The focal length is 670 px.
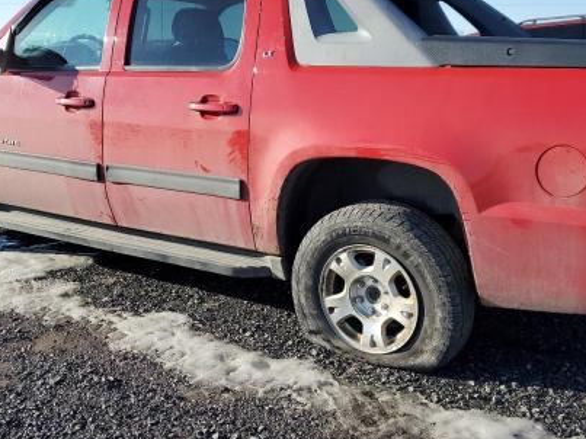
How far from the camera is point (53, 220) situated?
14.3 feet

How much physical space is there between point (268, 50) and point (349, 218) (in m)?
0.92

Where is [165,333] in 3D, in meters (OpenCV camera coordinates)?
(-0.67, 0.60, 3.54)

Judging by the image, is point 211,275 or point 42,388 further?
point 211,275

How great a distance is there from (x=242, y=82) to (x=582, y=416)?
2.12 meters

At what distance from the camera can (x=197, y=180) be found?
3.45 m

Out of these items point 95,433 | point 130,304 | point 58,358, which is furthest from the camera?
point 130,304

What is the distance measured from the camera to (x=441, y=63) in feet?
9.02

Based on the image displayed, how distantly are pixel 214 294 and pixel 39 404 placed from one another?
58.0 inches

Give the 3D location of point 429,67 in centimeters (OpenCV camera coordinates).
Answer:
(58, -64, 278)

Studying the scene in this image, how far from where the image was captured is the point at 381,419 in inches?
105

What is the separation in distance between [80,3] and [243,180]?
1.81m

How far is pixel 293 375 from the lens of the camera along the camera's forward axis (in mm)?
3060

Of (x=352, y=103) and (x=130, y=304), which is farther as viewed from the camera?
(x=130, y=304)

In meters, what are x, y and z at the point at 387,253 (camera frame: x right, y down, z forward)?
(0.42, 0.15, 2.96)

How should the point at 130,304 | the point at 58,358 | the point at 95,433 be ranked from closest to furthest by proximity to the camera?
the point at 95,433
the point at 58,358
the point at 130,304

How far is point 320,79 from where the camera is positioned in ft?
9.93

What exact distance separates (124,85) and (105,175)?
528mm

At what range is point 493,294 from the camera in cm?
284

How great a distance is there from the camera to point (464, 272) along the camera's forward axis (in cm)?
291

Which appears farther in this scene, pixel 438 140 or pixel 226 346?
pixel 226 346

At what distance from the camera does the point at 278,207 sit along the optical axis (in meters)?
3.23

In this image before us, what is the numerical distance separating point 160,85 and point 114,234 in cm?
101
